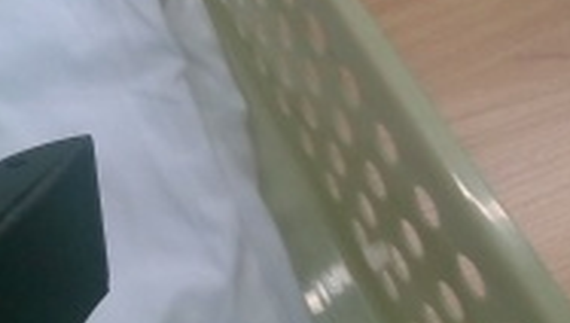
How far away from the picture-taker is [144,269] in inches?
6.55

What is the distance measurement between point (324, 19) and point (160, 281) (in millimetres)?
74

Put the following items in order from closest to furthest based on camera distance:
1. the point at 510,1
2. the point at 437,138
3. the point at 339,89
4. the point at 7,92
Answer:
the point at 437,138
the point at 339,89
the point at 7,92
the point at 510,1

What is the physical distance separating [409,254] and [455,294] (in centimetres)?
1.7

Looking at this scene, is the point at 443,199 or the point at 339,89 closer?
the point at 443,199

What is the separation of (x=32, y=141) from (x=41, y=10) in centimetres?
3.9

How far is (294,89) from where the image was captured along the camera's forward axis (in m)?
0.173

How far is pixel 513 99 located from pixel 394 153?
102mm

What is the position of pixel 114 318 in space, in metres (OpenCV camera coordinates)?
(-0.038, 0.035, 0.157)

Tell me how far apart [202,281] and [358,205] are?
41 millimetres

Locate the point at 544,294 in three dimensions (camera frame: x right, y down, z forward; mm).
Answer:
(40, 21, 100)

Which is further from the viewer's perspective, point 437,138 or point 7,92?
point 7,92

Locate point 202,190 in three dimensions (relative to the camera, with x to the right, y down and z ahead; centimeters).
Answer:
(-2.1, 0.7, 17.4)

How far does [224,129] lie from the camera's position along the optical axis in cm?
19.2

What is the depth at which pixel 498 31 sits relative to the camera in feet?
0.739

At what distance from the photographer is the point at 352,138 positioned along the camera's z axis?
0.482ft

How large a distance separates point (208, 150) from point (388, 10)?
3.61 inches

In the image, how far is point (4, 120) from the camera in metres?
0.190

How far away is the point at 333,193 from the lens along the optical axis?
6.95 inches

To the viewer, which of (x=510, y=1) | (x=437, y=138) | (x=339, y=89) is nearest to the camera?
(x=437, y=138)

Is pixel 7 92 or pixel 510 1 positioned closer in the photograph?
pixel 7 92

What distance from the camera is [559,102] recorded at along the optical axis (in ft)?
0.694

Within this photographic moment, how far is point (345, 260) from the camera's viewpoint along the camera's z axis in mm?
185
